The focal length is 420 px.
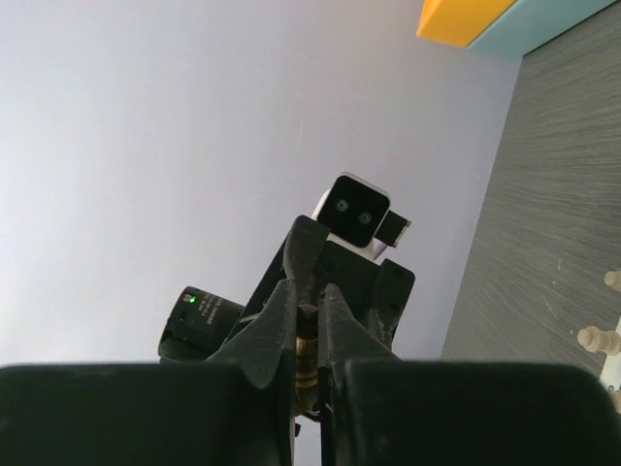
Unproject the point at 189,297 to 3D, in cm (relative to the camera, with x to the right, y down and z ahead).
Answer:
(-8.9, 4.8, 31.0)

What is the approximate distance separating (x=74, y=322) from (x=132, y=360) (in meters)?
0.127

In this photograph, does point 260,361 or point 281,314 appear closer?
point 260,361

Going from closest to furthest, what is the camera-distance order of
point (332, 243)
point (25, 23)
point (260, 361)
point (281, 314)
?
1. point (260, 361)
2. point (281, 314)
3. point (332, 243)
4. point (25, 23)

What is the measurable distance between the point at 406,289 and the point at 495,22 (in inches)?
15.58

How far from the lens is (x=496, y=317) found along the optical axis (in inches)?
19.31

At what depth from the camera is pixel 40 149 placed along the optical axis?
71.9 cm

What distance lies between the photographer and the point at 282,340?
0.290ft

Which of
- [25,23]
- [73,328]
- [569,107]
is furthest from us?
[73,328]

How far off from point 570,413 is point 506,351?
1.552 feet

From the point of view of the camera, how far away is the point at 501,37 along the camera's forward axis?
0.518m

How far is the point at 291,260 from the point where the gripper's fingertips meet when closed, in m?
0.076

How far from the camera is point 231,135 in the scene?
0.693 metres

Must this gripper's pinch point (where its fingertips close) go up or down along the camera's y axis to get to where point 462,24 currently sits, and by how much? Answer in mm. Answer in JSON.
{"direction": "up", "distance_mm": 274}

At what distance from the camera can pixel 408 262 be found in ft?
2.321

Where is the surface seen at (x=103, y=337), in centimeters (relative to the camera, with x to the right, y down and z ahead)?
(-37.7, 19.0, 76.3)

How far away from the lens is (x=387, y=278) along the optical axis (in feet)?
0.816

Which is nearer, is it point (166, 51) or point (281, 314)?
point (281, 314)

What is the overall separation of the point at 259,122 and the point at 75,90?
313 millimetres

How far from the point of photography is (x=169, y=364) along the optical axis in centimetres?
3.5

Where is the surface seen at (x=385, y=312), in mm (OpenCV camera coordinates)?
(40, 42, 224)

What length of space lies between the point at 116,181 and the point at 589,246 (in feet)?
2.239

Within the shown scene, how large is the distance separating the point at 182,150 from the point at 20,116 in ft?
0.936

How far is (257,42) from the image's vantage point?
2.180ft

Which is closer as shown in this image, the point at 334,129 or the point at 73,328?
the point at 334,129

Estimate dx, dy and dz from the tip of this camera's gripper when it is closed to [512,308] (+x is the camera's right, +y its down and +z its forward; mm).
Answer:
(224, 63, 306)

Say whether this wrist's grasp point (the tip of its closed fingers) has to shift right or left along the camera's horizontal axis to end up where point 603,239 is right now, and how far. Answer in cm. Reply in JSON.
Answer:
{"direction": "right", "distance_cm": 23.4}
